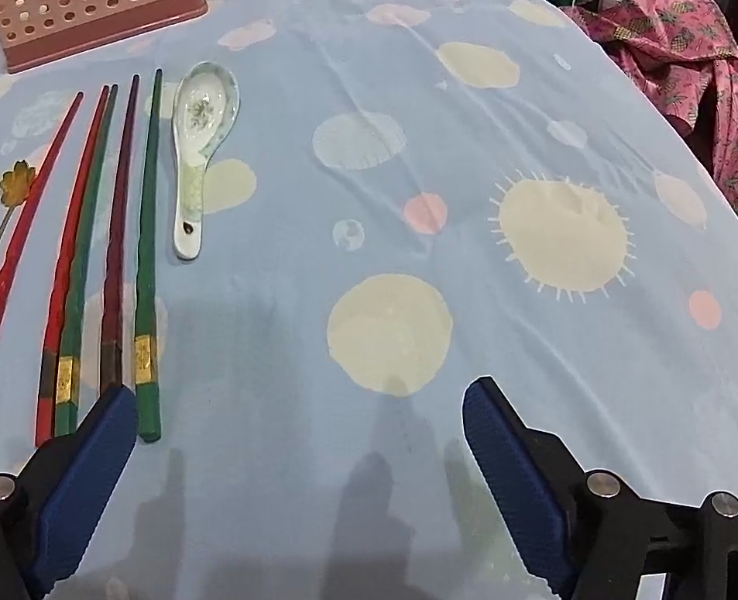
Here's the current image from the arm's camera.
The spot at pixel <400, 550> lies at roughly 13.4 centimetres from the camera.
The z-distance from the camera to the spot at pixel <12, 193> is 20.7 centimetres.
The Euclidean distance from the spot at pixel <187, 424> to the spot at pixel <12, 193> measures 17.6 centimetres.
Seen from the camera, the spot at pixel <362, 43> lies at a depth of 28.4 centimetres.
In camera coordinates, the spot at pixel <53, 65> has a depth of 28.5 centimetres.
The camera is separated from the spot at pixel <187, 424> by 15.3 centimetres.
